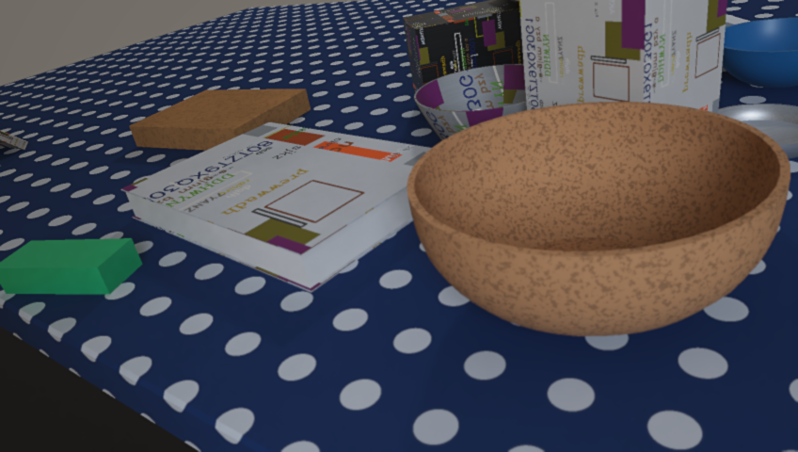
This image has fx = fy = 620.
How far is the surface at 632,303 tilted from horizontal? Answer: 75 degrees
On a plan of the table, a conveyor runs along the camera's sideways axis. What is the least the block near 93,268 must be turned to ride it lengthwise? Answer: 14 degrees
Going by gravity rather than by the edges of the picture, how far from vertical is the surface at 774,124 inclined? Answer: 89 degrees
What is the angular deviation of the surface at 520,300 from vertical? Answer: 15 degrees
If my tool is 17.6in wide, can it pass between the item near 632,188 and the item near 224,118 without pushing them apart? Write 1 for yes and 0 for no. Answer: 0
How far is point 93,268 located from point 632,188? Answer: 11.2in
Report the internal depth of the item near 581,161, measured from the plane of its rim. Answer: 2.2in
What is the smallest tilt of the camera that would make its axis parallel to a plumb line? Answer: 62 degrees
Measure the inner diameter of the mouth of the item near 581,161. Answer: 5.4in
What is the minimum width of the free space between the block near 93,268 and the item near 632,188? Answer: 7.2in
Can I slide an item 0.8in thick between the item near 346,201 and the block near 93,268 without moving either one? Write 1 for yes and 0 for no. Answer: 1
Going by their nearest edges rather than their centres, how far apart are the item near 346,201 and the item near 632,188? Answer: 1.9in
